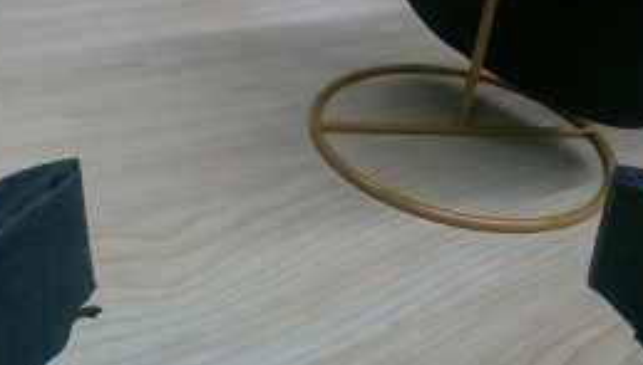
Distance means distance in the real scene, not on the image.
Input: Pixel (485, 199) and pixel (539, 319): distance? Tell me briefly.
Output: The 3D distance between pixel (485, 199) and pixel (539, 319) comes to 67 millimeters.
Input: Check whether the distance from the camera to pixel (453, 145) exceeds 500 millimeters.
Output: no
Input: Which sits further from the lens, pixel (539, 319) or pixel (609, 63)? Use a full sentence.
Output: Seen from the camera, of pixel (609, 63) and pixel (539, 319) the further one is pixel (609, 63).
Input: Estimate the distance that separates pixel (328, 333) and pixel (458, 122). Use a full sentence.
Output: In the real scene, pixel (328, 333) and pixel (458, 122) are separated by 157 millimeters, point to point.
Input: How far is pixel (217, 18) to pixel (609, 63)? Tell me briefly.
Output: The distance from pixel (217, 18) to pixel (609, 63) is 271 millimeters.
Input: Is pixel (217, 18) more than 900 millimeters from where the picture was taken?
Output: no
